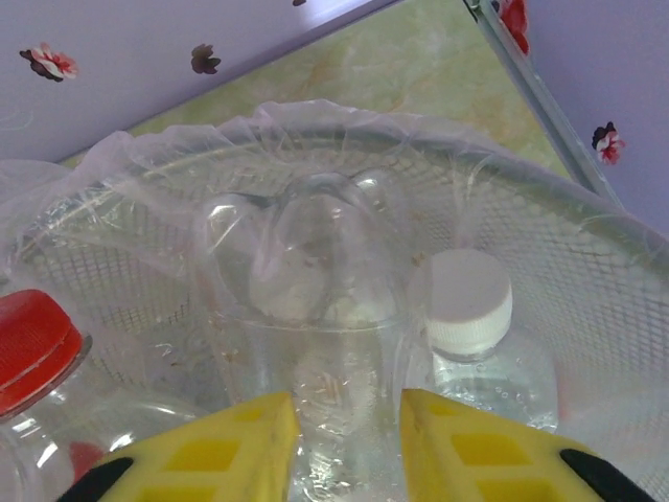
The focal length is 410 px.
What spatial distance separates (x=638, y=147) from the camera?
0.352m

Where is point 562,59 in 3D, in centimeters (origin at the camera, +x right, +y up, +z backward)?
(22.4, 19.1, -40.0)

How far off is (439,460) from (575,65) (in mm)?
442

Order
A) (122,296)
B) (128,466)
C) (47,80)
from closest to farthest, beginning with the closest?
(128,466) < (122,296) < (47,80)

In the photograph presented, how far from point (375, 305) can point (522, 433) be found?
0.048 meters

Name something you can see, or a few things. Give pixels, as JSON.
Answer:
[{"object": "clear bottle", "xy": [314, 273]}, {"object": "bin", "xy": [585, 204]}]

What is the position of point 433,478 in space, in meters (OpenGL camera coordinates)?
(0.015, -0.034, -0.061)

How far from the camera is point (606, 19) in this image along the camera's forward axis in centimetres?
32.9

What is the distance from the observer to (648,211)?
0.369m

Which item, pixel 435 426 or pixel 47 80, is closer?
pixel 435 426

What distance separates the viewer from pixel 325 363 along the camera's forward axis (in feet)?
0.352

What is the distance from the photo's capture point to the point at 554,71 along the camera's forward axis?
1.374ft

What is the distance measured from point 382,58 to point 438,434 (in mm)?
438

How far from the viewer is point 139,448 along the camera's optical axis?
6.8cm

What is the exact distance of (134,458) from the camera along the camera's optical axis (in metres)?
0.064

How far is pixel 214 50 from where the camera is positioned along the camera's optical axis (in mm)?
441

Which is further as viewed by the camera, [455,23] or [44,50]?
[455,23]

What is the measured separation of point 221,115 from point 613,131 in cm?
39.7
